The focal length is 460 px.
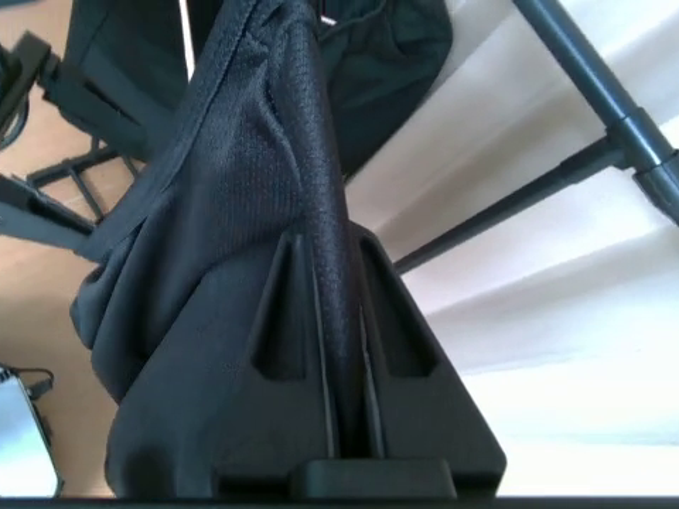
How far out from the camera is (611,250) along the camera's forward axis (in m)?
0.591

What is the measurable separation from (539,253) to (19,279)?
3.830 ft

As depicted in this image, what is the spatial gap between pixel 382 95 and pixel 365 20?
12.3 cm

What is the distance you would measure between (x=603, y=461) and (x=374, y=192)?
594 mm

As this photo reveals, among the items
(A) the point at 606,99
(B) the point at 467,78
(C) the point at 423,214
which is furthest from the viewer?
(C) the point at 423,214

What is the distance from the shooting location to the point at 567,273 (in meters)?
0.654

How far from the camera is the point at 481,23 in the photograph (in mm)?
535

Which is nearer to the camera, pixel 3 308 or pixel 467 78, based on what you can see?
pixel 467 78

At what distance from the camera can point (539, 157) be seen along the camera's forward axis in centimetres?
59.4

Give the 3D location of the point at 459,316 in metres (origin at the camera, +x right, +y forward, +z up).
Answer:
(0.222, 0.886, -0.116)

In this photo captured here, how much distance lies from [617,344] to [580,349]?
6.4 centimetres

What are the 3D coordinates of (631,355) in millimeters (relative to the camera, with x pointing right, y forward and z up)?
(389, 647, -136)

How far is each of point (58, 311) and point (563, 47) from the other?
1199 mm

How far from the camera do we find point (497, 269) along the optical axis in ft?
2.448

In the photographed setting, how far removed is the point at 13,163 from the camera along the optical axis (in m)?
1.164

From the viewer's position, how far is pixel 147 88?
668 mm

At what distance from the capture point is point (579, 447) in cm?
82.6

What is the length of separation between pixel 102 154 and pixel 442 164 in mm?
1038

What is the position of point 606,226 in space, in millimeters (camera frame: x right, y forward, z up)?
(318, 577, 33)

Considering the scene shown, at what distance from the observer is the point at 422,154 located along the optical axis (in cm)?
72.1

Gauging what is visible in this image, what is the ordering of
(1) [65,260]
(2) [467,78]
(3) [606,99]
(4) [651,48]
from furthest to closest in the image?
(1) [65,260]
(2) [467,78]
(4) [651,48]
(3) [606,99]

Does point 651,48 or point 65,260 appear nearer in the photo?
point 651,48

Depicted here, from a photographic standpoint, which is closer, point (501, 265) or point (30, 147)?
point (501, 265)
